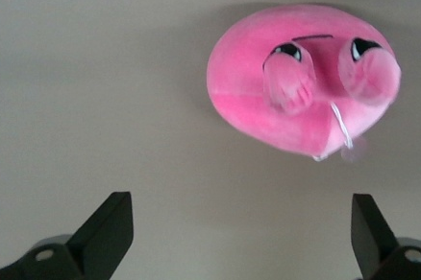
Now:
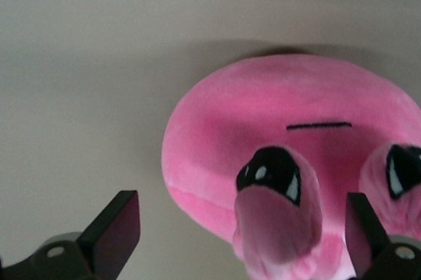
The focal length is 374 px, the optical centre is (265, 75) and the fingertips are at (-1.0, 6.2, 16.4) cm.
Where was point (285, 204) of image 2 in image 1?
[293, 60]
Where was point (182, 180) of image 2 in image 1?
[223, 86]
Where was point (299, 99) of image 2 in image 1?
[299, 23]
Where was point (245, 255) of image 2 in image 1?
[271, 91]
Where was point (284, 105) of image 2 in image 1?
[289, 26]
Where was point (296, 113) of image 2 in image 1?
[297, 30]
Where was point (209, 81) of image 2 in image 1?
[238, 23]
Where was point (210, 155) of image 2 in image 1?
[243, 63]
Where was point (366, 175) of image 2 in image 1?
[341, 56]
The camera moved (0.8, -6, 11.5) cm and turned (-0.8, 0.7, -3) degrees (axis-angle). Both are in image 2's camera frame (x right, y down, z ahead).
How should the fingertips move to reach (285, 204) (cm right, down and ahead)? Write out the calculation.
Same point in image 1: (293, 60)
Lens distortion: small
Without the rotation = (293, 60) rotated by (0.8, -0.7, 3) degrees = (289, 56)
Disparity in y = 56 − 204 = -148 px
Pixels from centre = 56 − 75 = -19 px
Depth = (focal length × move down − pixels from centre × move ahead) ÷ disparity = (374 × (-6) − (-19) × 11.5) ÷ (-148) = (-2244 − (-218.5)) ÷ (-148) = -2025.5 ÷ (-148) = 13.7 cm
Right of the camera = (x − centre x) × depth ÷ focal length = (285 − 265) × 13.7 ÷ 374 = 0.7 cm
Down from the camera = (y − centre y) × depth ÷ focal length = (204 − 75) × 13.7 ÷ 374 = 4.7 cm
From the fingertips = (right, down, depth) − fingertips = (0.7, 4.7, 13.7) − (-1.0, 6.2, 16.4) = (1.7, -1.5, -2.7) cm
Between the fingers? maybe
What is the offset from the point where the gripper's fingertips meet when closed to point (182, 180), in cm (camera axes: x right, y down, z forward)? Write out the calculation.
Same point in image 1: (223, 86)
Lens distortion: small
Without the rotation = (223, 86) rotated by (0.8, -0.7, 3) degrees = (218, 78)
Disparity in y = 78 − 180 = -102 px
Pixels from centre = 78 − 75 = 3 px
Depth = (focal length × move down − pixels from centre × move ahead) ÷ disparity = (374 × (-6) − 3 × 11.5) ÷ (-102) = (-2244 − 34.5) ÷ (-102) = -2278.5 ÷ (-102) = 22.3 cm
Right of the camera = (x − centre x) × depth ÷ focal length = (182 − 265) × 22.3 ÷ 374 = -4.9 cm
Down from the camera = (y − centre y) × depth ÷ focal length = (180 − 75) × 22.3 ÷ 374 = 6.3 cm
From the fingertips = (right, down, depth) − fingertips = (-4.9, 6.3, 22.3) − (-1.0, 6.2, 16.4) = (-3.9, 0.1, 5.9) cm
Between the fingers? no
